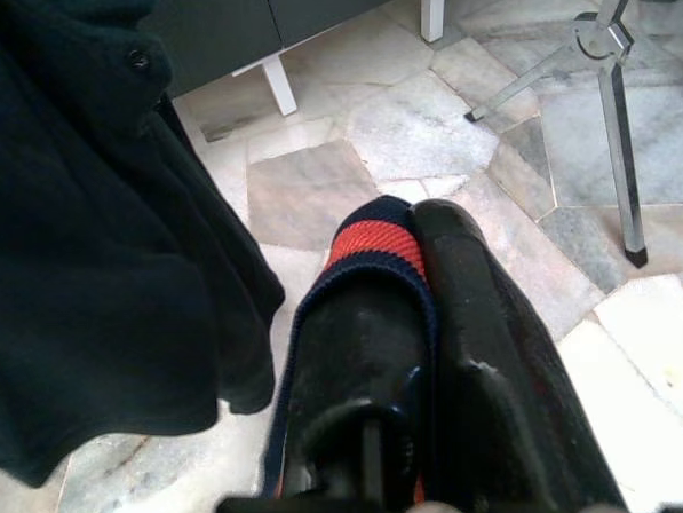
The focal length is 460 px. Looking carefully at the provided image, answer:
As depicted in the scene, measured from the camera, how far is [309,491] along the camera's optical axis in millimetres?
75

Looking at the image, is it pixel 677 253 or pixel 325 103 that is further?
pixel 325 103

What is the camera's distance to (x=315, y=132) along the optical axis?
1.029 metres

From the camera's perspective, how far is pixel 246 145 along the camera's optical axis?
1.052 m

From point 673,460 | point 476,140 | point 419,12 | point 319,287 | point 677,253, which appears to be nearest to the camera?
point 319,287

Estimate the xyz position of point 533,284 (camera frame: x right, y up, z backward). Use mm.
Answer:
(329, -48, -787)

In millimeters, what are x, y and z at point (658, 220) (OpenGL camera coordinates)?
(559, 64, -805)

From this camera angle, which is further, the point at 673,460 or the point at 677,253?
the point at 677,253

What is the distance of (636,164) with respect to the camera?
0.860 metres

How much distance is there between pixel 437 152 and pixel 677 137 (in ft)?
1.488

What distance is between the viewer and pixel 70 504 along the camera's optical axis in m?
0.744

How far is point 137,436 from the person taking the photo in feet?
2.543

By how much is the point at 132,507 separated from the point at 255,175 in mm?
648

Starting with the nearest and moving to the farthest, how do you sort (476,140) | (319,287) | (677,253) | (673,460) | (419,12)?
(319,287), (673,460), (677,253), (476,140), (419,12)

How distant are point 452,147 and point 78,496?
0.916m

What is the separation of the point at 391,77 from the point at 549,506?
110.6 cm

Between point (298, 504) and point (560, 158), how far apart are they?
3.159 feet

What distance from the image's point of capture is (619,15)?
56.8 centimetres

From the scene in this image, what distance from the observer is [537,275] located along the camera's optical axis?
793 mm

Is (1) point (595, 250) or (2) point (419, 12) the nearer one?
(1) point (595, 250)

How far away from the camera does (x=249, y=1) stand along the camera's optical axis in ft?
2.516

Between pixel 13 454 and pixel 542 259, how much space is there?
783 millimetres

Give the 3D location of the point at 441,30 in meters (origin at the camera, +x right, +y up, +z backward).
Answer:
(0.238, 0.540, -1.085)
